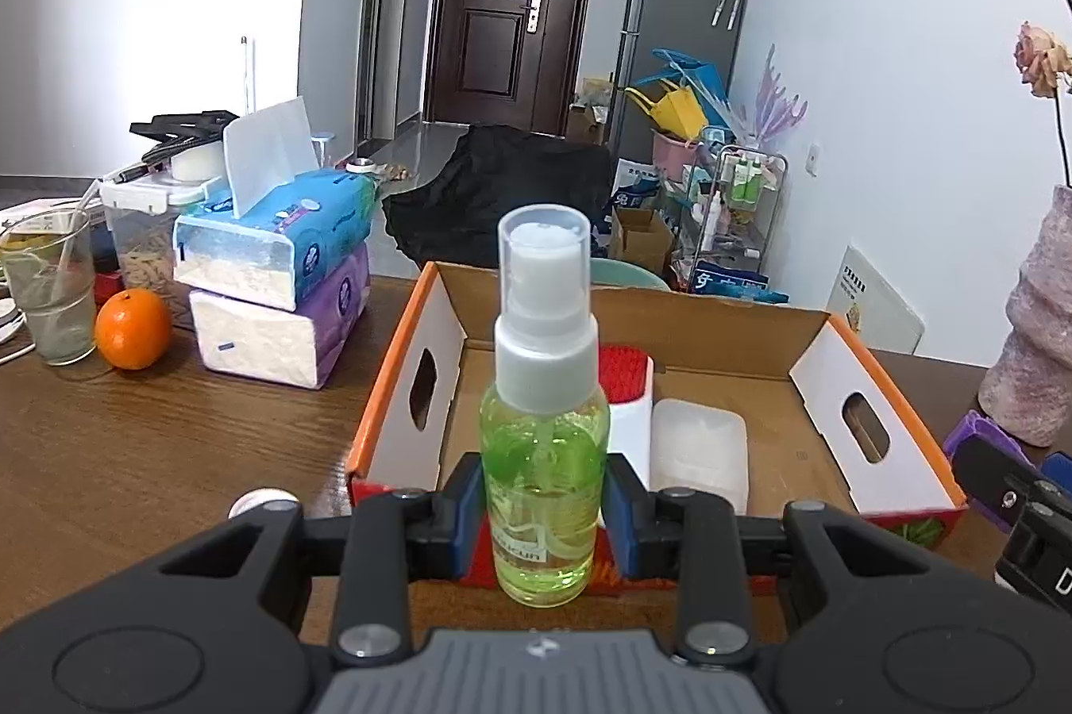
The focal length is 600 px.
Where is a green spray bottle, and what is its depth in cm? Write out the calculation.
Pixel: (546, 413)
Edge pixels: (480, 406), (607, 406)
Size in pixels = 607 − 480 = 127 px
Actual size ≈ 2.7 cm
Depth = focal length × actual size ÷ size in pixels = 600 × 2.7 ÷ 127 = 12.8 cm
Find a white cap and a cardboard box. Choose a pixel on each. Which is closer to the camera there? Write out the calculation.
White cap: pixel (546, 327), depth ≈ 11.0 cm
Cardboard box: pixel (638, 234), depth ≈ 217.6 cm
Depths: 11.0 < 217.6
Answer: white cap
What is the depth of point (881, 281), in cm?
121.4
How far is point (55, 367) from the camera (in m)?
0.355
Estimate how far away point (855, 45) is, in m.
1.400
